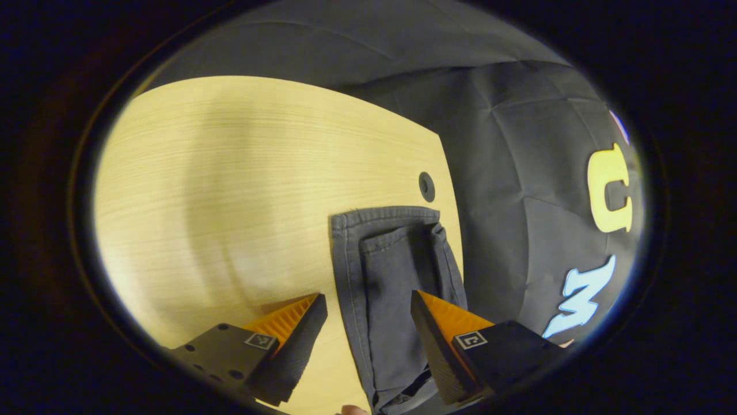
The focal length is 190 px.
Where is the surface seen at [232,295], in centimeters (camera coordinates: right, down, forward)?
(-9.9, 7.0, 9.4)

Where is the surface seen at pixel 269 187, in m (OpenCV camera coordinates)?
(-0.079, -0.021, 0.133)

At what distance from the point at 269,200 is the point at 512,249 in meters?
0.689

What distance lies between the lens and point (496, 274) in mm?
505

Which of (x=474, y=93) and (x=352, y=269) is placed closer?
(x=352, y=269)

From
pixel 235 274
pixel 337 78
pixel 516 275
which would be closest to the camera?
pixel 235 274

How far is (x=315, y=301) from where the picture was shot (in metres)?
0.119

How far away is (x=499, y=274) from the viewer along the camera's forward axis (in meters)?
0.497

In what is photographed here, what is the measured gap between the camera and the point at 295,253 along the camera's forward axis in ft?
0.459

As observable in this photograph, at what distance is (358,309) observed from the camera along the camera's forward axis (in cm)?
16.6

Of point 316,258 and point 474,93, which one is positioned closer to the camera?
point 316,258

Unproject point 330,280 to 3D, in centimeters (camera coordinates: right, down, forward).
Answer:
(-3.4, 7.4, 15.8)

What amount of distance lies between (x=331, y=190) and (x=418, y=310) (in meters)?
0.143

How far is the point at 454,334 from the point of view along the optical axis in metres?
0.068

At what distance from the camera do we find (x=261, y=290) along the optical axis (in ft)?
0.366

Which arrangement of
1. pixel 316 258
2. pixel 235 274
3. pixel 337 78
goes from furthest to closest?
1. pixel 337 78
2. pixel 316 258
3. pixel 235 274

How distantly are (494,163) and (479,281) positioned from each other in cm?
49.4

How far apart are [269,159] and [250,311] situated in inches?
5.56

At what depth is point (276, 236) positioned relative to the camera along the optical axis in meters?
0.131

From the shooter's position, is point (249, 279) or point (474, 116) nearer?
point (249, 279)

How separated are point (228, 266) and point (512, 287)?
0.763m

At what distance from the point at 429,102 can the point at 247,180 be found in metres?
0.912

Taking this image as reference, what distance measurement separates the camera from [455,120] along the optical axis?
63.6 cm
